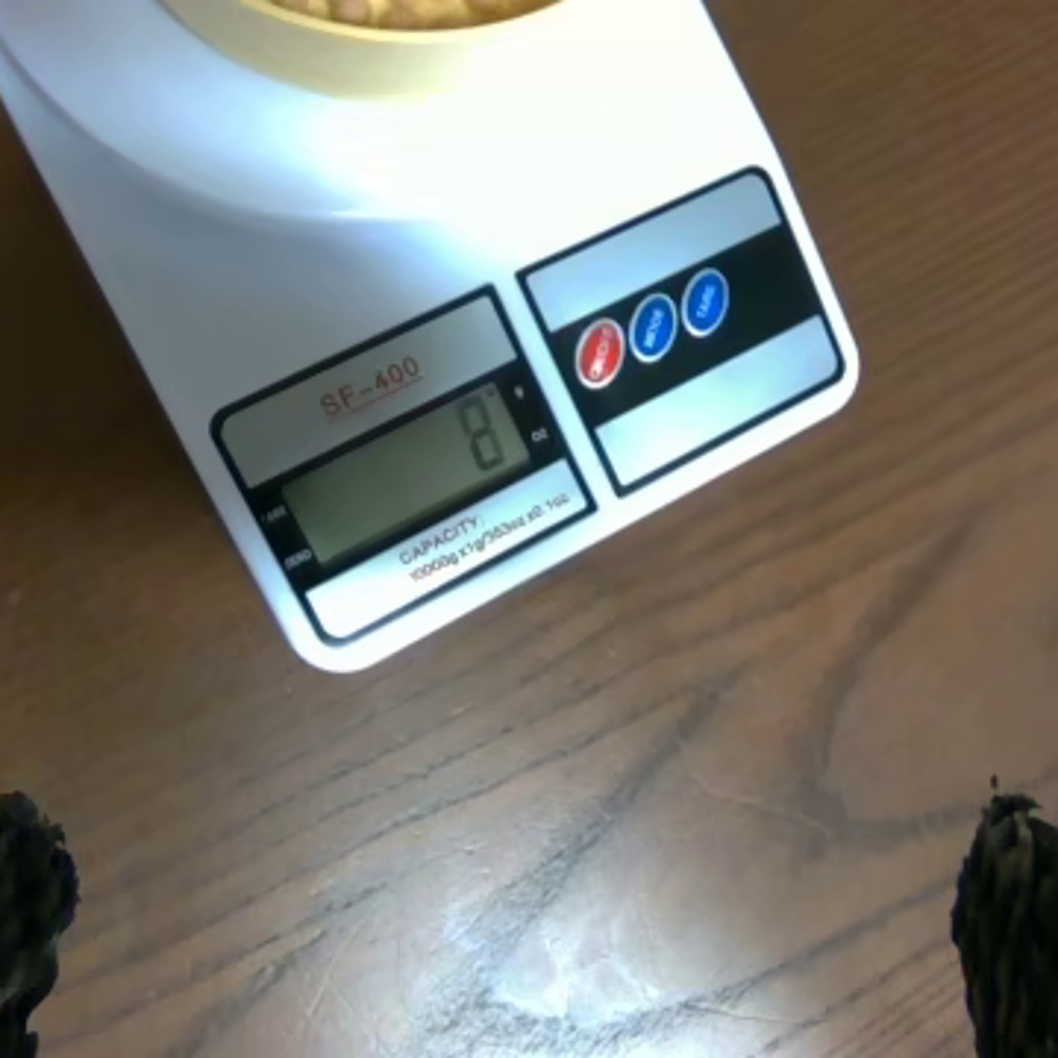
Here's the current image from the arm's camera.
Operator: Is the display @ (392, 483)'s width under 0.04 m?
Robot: Yep.
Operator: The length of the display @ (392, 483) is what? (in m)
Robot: 0.051
